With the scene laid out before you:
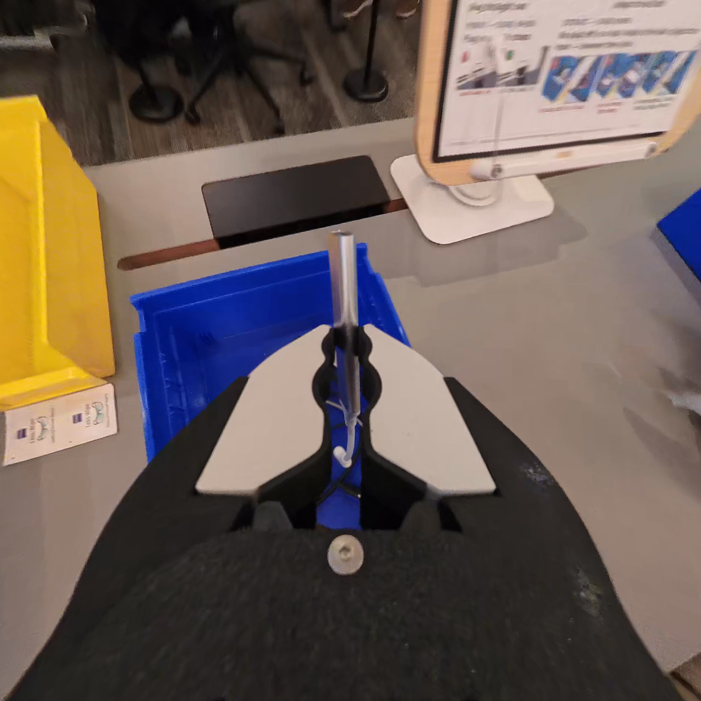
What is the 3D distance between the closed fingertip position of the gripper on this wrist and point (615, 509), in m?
0.388

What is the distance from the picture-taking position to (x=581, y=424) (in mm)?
349

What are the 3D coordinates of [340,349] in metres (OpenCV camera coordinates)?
(-0.005, 0.000, 0.133)

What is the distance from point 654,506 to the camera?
1.070 ft

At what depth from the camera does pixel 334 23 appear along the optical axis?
1.739m

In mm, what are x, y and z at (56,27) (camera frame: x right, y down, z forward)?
(-1493, -1639, 1495)

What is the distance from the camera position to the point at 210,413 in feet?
0.266

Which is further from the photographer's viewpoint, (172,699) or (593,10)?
(593,10)

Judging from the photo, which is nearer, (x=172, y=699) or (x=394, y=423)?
(x=172, y=699)

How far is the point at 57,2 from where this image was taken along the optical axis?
155.8 centimetres

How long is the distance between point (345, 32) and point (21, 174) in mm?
2195

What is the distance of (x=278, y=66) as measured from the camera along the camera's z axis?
158.6cm

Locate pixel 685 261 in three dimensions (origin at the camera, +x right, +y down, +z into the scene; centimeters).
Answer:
(50.6, -13.4, 44.3)

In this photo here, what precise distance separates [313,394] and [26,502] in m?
0.376

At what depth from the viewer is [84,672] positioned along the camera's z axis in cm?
3.8

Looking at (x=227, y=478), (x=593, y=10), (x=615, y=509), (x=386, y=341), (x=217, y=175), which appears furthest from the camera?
(x=217, y=175)

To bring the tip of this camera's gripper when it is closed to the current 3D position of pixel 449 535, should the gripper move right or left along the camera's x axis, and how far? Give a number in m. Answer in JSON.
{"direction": "right", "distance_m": 0.019}

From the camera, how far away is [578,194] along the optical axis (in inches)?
18.56

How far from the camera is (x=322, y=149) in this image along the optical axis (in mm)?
455

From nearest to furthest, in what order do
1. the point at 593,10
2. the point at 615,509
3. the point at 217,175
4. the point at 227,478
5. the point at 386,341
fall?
the point at 227,478 → the point at 386,341 → the point at 593,10 → the point at 615,509 → the point at 217,175

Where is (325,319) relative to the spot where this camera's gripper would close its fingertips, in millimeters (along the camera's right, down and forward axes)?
(-29, -29, 221)

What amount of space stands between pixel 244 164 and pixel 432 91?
0.297m

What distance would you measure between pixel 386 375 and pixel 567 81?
0.355 metres

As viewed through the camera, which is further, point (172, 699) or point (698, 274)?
point (698, 274)

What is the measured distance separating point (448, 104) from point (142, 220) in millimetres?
384

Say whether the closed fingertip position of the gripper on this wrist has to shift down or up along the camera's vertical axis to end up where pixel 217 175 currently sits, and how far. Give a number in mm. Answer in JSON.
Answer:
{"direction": "up", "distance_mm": 240}

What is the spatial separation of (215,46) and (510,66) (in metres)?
1.901
